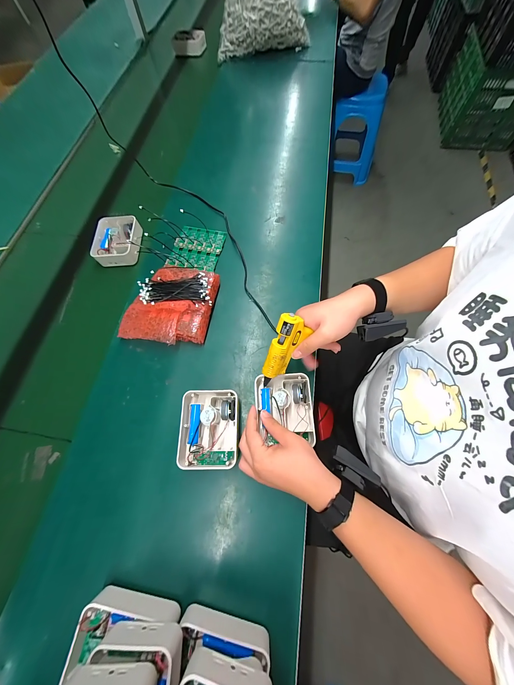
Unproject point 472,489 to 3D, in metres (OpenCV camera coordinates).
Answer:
(0.217, 0.148, 0.228)

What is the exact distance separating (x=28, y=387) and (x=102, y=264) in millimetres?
322

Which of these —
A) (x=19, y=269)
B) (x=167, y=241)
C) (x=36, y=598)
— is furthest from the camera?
(x=19, y=269)

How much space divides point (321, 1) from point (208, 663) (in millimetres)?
2086

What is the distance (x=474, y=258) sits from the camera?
30.6 centimetres

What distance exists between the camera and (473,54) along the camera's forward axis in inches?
59.29

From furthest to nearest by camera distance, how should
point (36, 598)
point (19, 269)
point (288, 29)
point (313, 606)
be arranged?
1. point (313, 606)
2. point (288, 29)
3. point (19, 269)
4. point (36, 598)

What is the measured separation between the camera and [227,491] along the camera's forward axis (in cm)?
39.5

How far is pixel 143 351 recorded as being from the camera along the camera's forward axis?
0.492m

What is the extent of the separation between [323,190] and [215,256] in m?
0.367

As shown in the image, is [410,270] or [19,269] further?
[19,269]

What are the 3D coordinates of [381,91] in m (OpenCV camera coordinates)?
(0.720, -1.448, 1.330)

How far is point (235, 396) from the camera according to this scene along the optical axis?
41.3 cm

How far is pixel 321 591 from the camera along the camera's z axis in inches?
43.15

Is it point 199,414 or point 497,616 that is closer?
point 497,616

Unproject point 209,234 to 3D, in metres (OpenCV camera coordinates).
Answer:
(-0.123, -0.279, 0.591)

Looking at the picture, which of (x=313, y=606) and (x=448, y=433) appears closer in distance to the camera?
(x=448, y=433)

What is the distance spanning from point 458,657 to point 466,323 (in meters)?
0.374

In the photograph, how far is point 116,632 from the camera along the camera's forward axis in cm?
28.6

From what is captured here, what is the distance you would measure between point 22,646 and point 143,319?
0.526 meters

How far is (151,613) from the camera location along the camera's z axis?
314mm

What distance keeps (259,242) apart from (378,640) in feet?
5.567

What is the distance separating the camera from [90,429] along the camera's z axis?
439 millimetres
